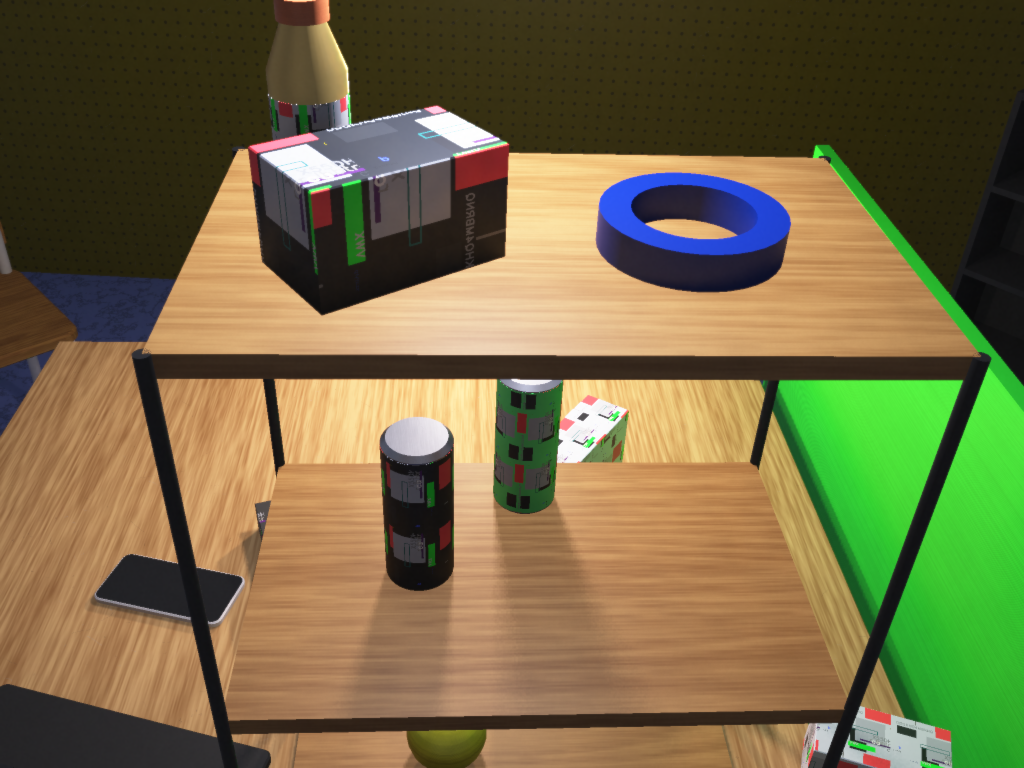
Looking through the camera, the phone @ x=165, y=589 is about 114.7 centimeters away.
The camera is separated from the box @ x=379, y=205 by 51.2 centimeters.
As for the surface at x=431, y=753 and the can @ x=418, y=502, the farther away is the surface at x=431, y=753.
